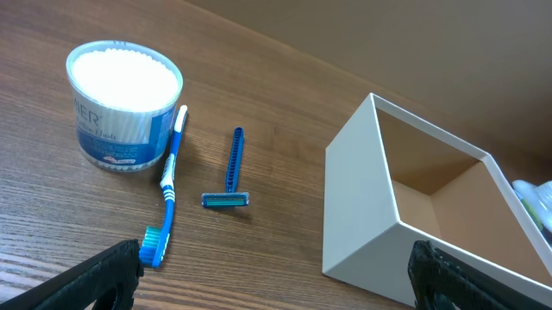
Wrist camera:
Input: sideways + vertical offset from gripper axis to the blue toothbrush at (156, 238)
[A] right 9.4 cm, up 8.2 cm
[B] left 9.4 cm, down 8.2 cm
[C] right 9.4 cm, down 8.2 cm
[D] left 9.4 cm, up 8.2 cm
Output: [B] left 9.4 cm, down 8.2 cm
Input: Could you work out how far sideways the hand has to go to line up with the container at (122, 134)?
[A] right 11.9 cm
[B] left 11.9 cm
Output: [B] left 11.9 cm
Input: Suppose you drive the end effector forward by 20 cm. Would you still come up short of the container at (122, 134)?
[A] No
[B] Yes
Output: [A] No
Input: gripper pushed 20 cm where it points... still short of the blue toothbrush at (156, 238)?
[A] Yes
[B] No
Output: [B] No
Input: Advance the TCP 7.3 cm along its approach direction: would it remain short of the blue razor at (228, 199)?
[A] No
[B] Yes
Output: [B] Yes
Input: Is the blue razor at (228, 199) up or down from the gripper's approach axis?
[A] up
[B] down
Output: [B] down
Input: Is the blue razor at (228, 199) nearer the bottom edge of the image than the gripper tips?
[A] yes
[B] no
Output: [B] no
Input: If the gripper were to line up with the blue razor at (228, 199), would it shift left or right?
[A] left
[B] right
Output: [A] left
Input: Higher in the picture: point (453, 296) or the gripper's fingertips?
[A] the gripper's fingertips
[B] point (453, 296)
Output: [A] the gripper's fingertips
